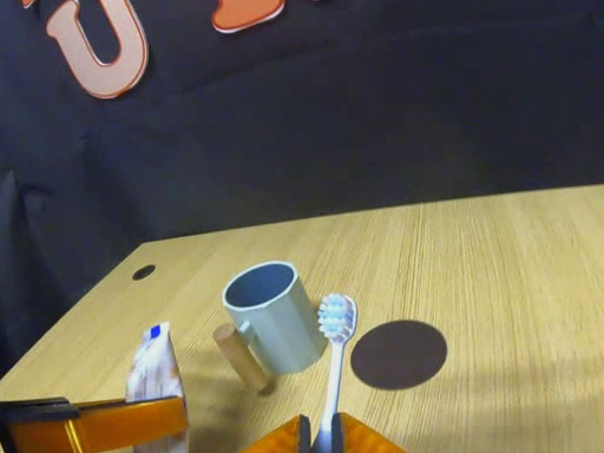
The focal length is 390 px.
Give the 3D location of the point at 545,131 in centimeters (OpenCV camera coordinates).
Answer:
(32.5, -15.3, 41.8)

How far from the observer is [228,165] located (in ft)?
2.073

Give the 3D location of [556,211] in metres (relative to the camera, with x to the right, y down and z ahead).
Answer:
(0.353, -0.031, 0.441)

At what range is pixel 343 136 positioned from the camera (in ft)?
1.763

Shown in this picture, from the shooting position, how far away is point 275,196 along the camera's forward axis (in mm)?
641

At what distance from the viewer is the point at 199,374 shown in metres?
0.366

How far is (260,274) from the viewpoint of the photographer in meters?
0.364

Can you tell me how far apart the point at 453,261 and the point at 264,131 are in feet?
1.157

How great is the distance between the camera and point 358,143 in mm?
537

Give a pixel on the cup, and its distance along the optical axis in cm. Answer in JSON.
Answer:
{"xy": [275, 317], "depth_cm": 31.5}

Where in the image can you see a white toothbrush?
(332, 375)

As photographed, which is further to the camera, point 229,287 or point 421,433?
point 229,287

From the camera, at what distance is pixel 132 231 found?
824mm

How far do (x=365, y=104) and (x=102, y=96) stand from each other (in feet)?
1.634

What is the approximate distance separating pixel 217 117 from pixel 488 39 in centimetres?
42.2

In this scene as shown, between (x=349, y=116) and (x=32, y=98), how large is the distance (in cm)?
71.5

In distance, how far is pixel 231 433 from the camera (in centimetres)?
27.9

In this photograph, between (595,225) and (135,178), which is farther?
(135,178)

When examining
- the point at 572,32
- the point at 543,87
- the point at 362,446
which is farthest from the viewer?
the point at 543,87

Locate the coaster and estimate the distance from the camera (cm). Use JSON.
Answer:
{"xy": [398, 354], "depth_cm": 31.7}
